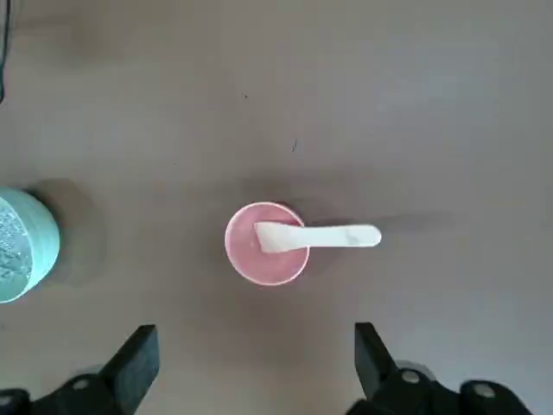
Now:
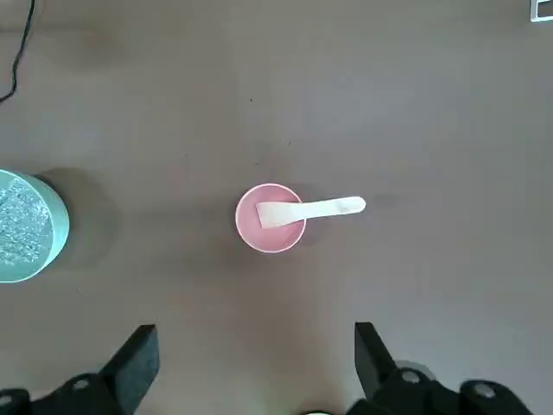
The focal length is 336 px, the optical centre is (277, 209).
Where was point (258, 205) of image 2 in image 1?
[255, 224]
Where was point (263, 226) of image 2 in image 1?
[261, 251]
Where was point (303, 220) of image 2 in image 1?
[306, 248]
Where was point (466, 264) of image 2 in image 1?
[526, 309]
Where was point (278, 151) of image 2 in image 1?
[279, 160]
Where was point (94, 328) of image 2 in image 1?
[92, 346]
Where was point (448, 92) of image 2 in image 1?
[507, 77]
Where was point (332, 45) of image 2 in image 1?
[344, 23]
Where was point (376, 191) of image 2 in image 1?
[400, 210]
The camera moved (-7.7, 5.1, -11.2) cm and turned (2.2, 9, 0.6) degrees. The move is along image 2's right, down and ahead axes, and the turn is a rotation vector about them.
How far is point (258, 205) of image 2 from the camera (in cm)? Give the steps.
Same point in image 1: (255, 224)
Lens distortion: small
With the camera's turn undone = (255, 224) rotated by (-2.2, -9, -0.6) degrees = (201, 238)
Shift in x = 201 - 258 = -57 px
Pixels from centre = 201 - 277 = -76 px
Depth = (focal length * move right - pixels from centre * move ahead) / shift = (336 * (-7.7) - (-76) * (-11.2)) / (-57) = (-2587.2 - 851.2) / (-57) = -3438.4 / (-57) = 60.3 cm
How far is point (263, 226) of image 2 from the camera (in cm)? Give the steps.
Same point in image 1: (261, 251)
Lens distortion: small
With the camera's turn undone = (261, 251) rotated by (-2.2, -9, -0.6) degrees = (208, 266)
Shift in x = 208 - 263 = -55 px
Pixels from centre = 208 - 277 = -69 px
Depth = (focal length * move right - pixels from centre * move ahead) / shift = (336 * (-7.7) - (-69) * (-11.2)) / (-55) = (-2587.2 - 772.8) / (-55) = -3360 / (-55) = 61.1 cm
